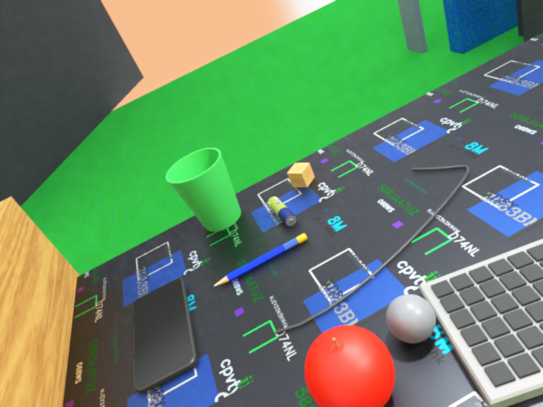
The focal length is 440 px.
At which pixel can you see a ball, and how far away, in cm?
(410,318), 37.7 cm

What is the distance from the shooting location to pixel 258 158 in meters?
2.486

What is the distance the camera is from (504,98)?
26.16 inches

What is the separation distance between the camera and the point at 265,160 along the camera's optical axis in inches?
95.89

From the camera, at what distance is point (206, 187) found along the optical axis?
614mm

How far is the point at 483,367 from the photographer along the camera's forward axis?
346 millimetres

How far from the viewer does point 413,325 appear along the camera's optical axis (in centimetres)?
37.6

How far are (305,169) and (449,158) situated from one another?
20.3 cm

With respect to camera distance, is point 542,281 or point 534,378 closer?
point 534,378

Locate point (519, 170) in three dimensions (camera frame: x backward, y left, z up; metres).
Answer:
(-0.529, -0.299, 0.040)

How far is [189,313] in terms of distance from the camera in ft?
1.781

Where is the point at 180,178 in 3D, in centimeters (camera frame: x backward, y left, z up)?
(-66.7, 13.9, 3.8)

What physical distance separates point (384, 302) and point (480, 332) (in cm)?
10.1

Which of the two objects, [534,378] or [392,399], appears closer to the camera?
[534,378]

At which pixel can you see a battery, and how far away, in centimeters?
(282, 211), 61.3 centimeters

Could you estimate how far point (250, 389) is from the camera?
16.77 inches

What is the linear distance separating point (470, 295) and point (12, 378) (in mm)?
453

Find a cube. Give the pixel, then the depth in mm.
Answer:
(301, 175), 662 mm

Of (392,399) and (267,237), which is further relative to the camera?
(267,237)

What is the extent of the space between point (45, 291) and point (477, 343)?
1.739ft
